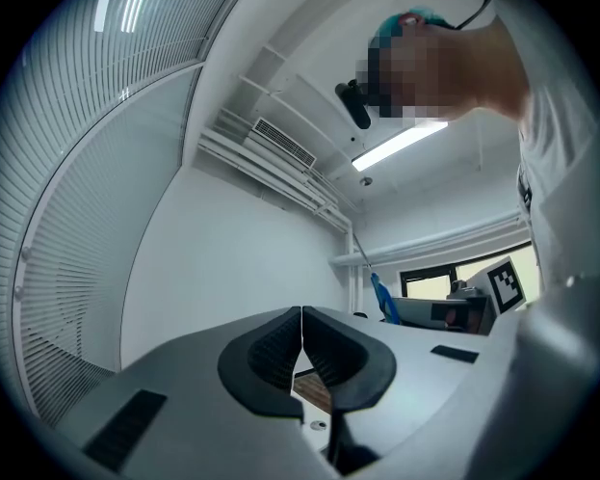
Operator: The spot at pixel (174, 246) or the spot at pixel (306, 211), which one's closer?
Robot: The spot at pixel (174, 246)
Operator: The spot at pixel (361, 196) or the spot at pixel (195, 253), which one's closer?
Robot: The spot at pixel (195, 253)
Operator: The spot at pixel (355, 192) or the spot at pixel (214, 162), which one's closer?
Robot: The spot at pixel (214, 162)
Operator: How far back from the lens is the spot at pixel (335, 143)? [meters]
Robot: 1.90 m
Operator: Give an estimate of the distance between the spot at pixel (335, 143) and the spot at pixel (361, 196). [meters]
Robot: 1.24 m
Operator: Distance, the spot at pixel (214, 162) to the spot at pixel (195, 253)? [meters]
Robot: 1.27 m
